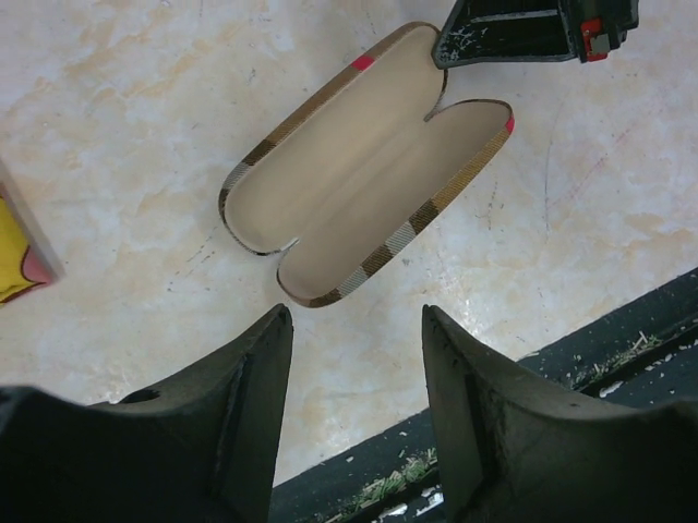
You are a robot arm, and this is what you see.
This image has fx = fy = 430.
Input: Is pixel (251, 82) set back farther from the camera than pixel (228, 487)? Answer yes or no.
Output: Yes
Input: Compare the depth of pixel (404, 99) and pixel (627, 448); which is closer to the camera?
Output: Pixel (627, 448)
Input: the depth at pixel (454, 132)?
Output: ~25.1 cm
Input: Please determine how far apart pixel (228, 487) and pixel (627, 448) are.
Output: ~6.7 cm
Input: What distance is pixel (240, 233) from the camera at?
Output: ~22.9 cm
